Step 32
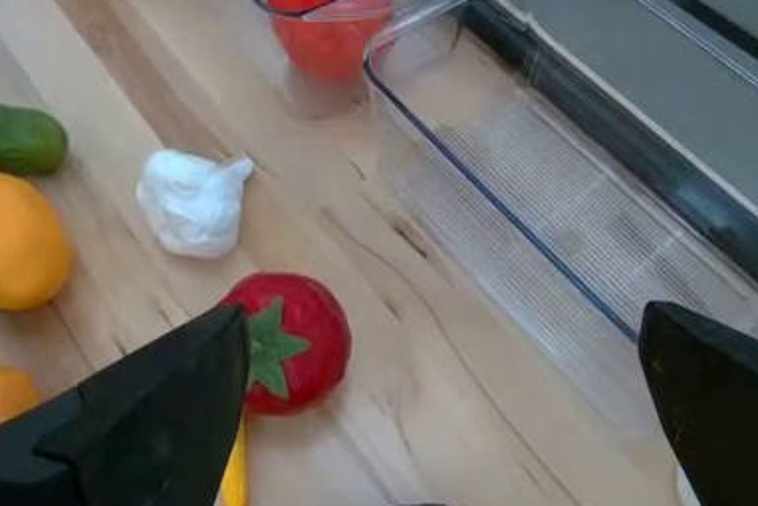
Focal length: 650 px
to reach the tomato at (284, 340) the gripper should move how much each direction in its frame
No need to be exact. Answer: Left by 54 mm, then down by 87 mm, then forward by 144 mm.
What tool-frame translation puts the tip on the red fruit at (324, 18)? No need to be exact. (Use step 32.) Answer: Left by 43 mm, then up by 38 mm, then forward by 249 mm.
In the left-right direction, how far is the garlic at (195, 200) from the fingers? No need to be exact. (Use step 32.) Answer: Left by 108 mm.
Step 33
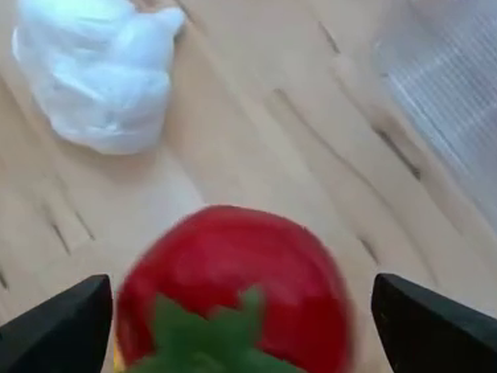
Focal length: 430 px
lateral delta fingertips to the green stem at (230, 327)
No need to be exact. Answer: Left by 4 mm.
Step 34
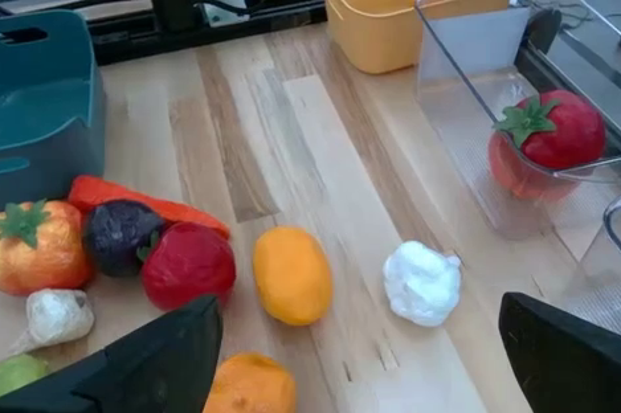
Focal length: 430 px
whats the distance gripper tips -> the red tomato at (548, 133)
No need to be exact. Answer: 243 mm.
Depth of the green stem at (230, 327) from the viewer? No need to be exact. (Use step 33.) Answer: 96 mm.
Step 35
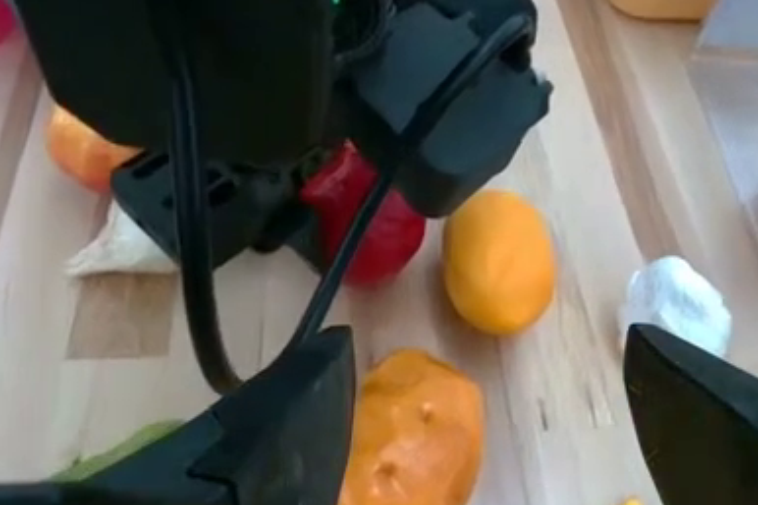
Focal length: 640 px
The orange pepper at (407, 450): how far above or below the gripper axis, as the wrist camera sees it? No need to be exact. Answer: Down by 103 mm.
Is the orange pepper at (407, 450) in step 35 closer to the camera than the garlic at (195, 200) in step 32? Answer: Yes.
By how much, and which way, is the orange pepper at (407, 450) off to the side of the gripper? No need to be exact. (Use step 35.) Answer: Left by 20 mm.
